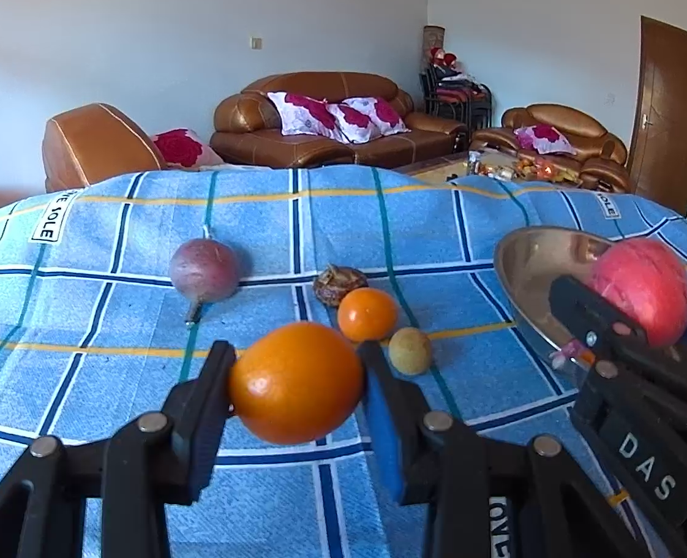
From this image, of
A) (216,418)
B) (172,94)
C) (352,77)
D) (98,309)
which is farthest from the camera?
(352,77)

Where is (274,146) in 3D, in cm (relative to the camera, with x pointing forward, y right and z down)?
(206.1, -39.4, -77.3)

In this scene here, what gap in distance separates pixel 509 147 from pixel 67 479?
11.657ft

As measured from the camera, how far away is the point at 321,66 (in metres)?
2.893

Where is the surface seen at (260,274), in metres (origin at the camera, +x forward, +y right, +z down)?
(0.304, -0.068, -0.004)

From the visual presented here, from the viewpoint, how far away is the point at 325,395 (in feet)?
0.314

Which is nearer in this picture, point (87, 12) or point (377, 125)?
point (87, 12)

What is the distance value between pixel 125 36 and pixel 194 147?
3.222 ft

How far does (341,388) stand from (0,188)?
2.460 m

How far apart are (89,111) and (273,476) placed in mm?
1418

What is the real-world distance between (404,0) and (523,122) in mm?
1873

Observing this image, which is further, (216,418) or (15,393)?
(15,393)

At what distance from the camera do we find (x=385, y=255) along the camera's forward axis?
324mm

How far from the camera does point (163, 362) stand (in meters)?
0.214

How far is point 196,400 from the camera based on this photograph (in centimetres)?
8.1

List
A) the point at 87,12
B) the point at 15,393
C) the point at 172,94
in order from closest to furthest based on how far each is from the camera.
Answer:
1. the point at 15,393
2. the point at 87,12
3. the point at 172,94

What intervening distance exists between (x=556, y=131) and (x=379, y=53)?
75.35 inches

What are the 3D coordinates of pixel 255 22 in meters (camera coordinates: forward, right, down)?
(2.273, -0.604, -1.919)

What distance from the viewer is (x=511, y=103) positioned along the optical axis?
140.01 inches

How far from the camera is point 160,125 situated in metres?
2.118

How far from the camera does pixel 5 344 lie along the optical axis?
0.633ft

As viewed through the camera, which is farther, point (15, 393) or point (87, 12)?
point (87, 12)

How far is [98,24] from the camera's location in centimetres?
148.8
